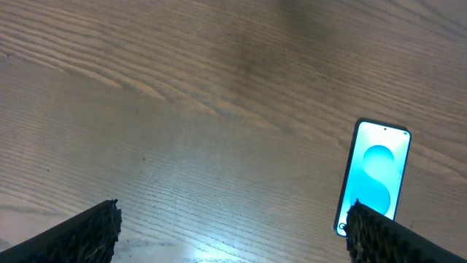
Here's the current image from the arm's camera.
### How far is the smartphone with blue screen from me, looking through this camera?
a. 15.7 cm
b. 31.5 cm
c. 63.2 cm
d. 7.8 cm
b

